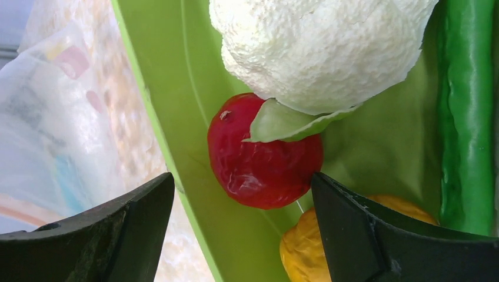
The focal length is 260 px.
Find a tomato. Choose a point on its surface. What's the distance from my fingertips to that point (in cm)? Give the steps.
Where the fingertips would meet: pixel (242, 177), depth ≈ 14.9 cm
Tomato: pixel (264, 171), depth ≈ 13.4 cm
Ahead = object depth - fingertip depth = 13.4 - 14.9 = -1.5 cm
Right of the fingertips ≈ 1.2 cm
Down from the fingertips ≈ -0.5 cm
Distance = √(ahead² + right² + down²) = √((-1.5)² + 1.2² + (-0.5)²) = 2.0 cm
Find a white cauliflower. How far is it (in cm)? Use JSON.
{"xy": [318, 53], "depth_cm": 9.6}
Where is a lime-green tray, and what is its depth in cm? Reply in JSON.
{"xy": [382, 149], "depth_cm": 16.1}
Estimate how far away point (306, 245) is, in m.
0.143
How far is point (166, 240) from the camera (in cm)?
33.5
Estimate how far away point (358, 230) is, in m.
0.088
